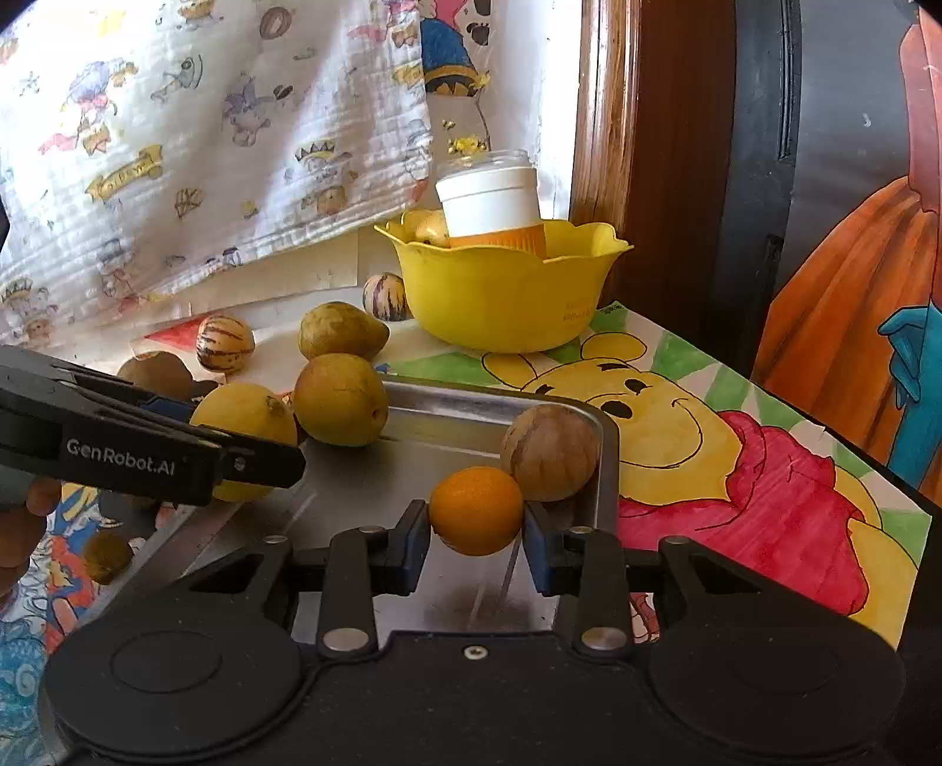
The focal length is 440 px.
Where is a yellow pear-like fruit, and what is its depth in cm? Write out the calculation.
Location: (338, 397)
Edge pixels: (340, 353), (340, 445)
Apparent span = 445 - 353 = 92 px
Physical span ≈ 5.1 cm
Depth = focal length * physical span / apparent span = 440 * 5.1 / 92 = 24.4 cm
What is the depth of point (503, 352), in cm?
35.1
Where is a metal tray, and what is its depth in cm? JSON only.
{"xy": [443, 429], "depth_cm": 27.0}
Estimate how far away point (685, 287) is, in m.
0.523
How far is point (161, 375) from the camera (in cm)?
25.0
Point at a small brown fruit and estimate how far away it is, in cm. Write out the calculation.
Location: (551, 445)
Edge pixels: (522, 413), (579, 488)
Apparent span = sqrt((579 - 522)^2 + (488 - 413)^2) = 94 px
Physical span ≈ 4.6 cm
Depth = focal length * physical span / apparent span = 440 * 4.6 / 94 = 21.5 cm
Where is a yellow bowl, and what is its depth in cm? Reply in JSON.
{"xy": [478, 296], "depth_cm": 30.9}
